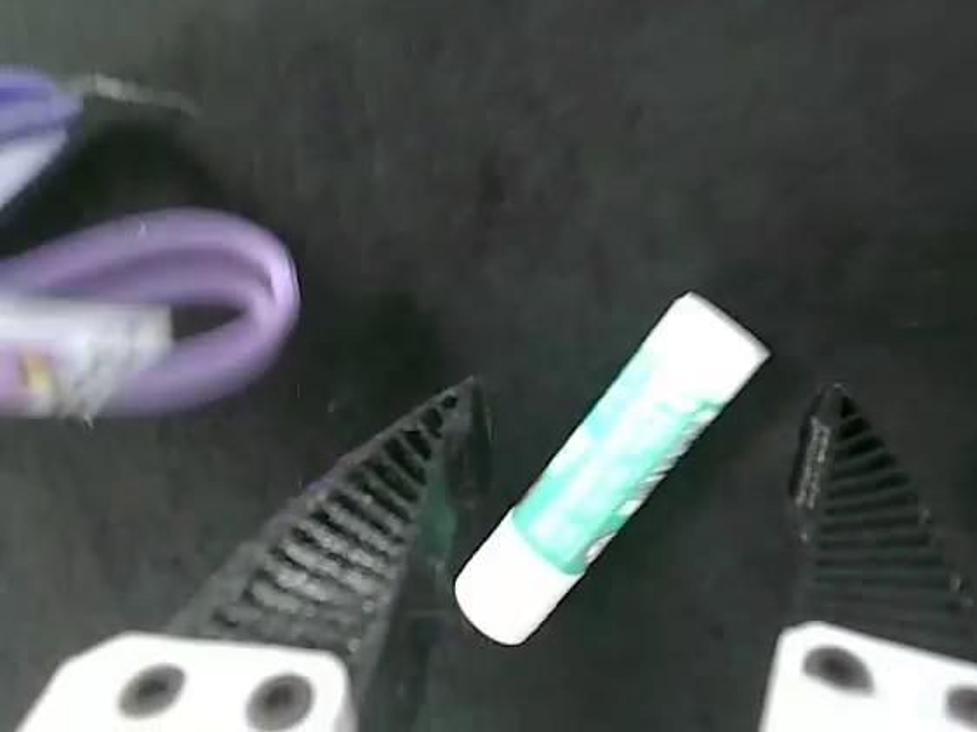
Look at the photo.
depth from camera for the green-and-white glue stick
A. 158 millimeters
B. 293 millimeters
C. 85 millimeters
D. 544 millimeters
A
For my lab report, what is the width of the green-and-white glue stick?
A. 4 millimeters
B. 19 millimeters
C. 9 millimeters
B
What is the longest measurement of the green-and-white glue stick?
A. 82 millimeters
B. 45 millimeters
A
